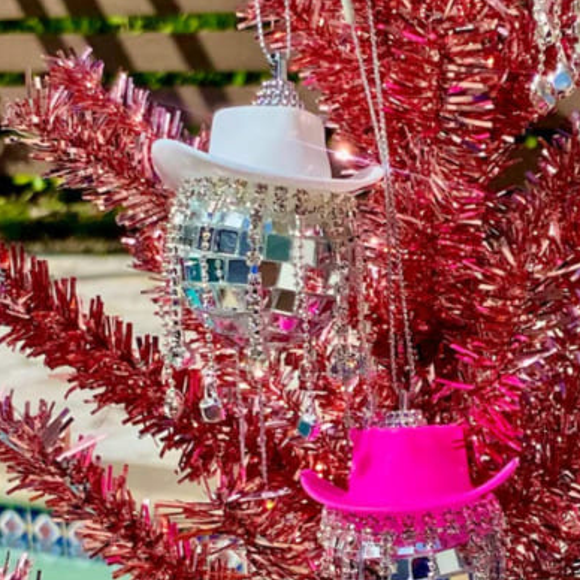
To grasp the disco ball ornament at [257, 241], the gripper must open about 6.4 cm.
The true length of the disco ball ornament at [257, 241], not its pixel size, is 11.5 cm.
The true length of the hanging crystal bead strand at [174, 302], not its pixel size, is 7.7 cm.
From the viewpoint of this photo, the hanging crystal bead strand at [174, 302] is 63.7 cm away.
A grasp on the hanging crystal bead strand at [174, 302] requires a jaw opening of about 0.5 cm.
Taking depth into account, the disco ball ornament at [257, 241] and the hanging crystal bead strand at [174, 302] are 4.0 cm apart.
